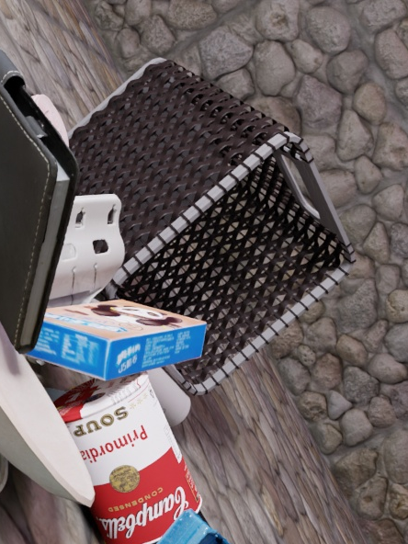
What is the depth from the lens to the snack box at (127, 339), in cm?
67.0
